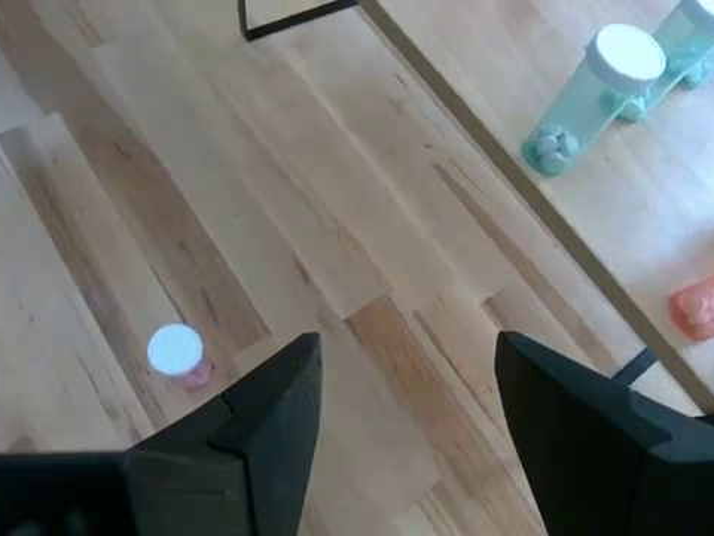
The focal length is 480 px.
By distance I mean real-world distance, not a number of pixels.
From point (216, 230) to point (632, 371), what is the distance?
320 mm

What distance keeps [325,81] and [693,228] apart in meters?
0.299

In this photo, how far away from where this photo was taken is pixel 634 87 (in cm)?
16.0

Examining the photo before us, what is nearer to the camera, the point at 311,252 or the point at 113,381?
the point at 113,381

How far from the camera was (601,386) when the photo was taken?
0.076 metres

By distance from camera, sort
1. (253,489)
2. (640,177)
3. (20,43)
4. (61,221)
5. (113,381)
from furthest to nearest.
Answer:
1. (20,43)
2. (61,221)
3. (113,381)
4. (640,177)
5. (253,489)

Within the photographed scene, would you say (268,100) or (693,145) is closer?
(693,145)

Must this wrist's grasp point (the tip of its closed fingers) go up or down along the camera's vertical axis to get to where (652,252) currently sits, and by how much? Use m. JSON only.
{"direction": "up", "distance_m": 0.026}

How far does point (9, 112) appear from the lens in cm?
35.3

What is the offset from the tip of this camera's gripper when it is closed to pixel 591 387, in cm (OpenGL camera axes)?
(2.3, 0.0, 3.4)

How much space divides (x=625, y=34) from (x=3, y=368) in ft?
1.167

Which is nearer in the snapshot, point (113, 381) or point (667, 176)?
point (667, 176)

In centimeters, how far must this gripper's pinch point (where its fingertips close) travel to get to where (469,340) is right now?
24.2

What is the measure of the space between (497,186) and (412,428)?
20.5 cm

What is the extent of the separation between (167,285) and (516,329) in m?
0.245

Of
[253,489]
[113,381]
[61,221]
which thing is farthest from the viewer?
[61,221]

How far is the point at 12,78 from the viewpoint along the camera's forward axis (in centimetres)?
36.4

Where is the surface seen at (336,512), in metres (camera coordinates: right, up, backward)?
(-0.012, -0.146, -0.286)

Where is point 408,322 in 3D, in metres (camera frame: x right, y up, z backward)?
(0.036, -0.038, -0.337)

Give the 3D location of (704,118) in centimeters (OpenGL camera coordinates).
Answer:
(18.1, 7.8, -24.3)

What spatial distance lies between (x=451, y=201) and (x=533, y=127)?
6.19 inches

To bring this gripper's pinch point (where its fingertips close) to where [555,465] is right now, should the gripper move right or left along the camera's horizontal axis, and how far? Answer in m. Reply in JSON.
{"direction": "right", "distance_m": 0.019}

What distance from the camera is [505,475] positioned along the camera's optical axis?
30.8 cm

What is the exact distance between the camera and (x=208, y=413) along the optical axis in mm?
69

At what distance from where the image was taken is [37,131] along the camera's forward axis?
1.149 feet

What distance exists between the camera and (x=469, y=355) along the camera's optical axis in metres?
0.335

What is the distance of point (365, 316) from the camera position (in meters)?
0.334
